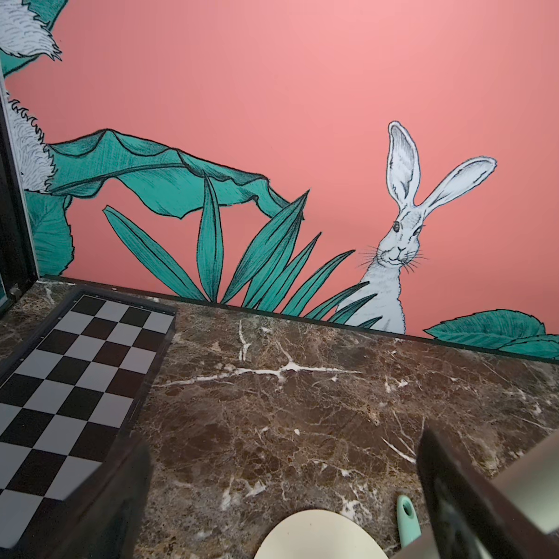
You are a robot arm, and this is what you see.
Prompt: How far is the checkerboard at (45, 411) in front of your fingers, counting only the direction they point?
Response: around 12.5 cm

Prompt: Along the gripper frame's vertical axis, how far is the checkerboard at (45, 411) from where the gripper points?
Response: 13.1 cm down

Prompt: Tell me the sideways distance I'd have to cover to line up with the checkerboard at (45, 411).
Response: 20.0 cm to the left

